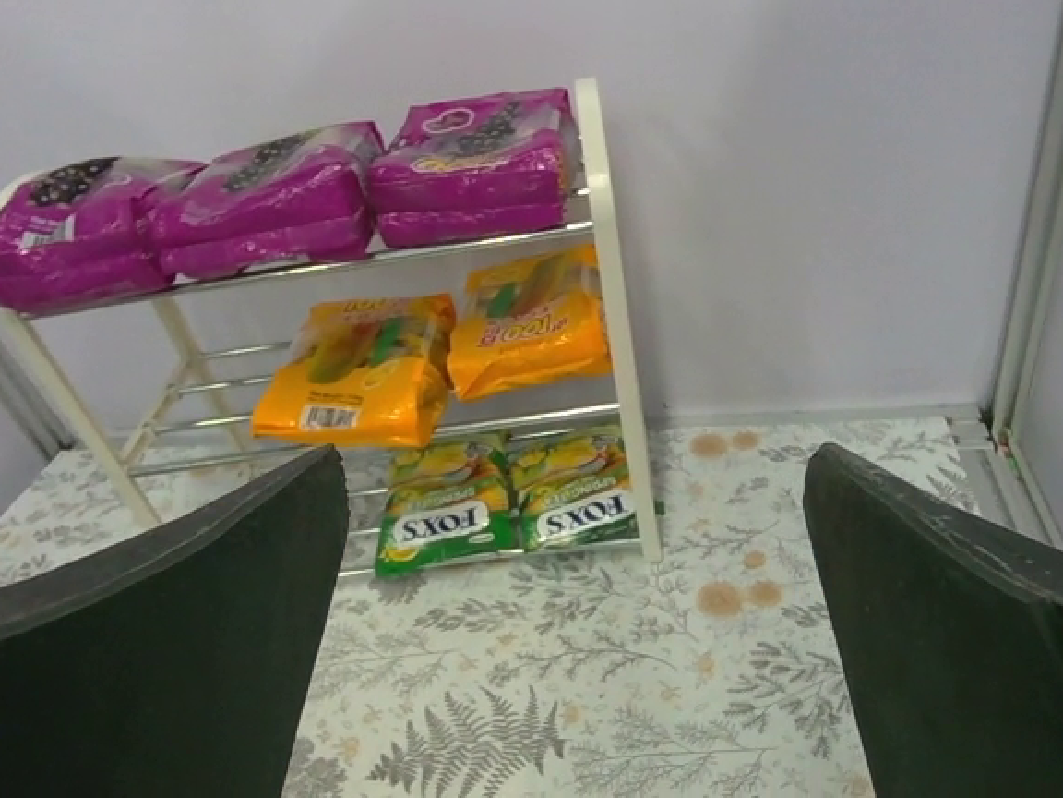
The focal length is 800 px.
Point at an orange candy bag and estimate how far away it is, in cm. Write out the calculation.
Position in the image: (355, 396)
Endpoints: (286, 364), (444, 372)
Apparent size = √((444 - 286)² + (372 - 364)²) = 158 px
True size ≈ 13.3 cm
Distance = focal length · true size / apparent size = 800 · 13.3 / 158 = 67.3 cm
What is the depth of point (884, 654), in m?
0.11
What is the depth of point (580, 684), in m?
0.66
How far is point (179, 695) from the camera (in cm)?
8.7
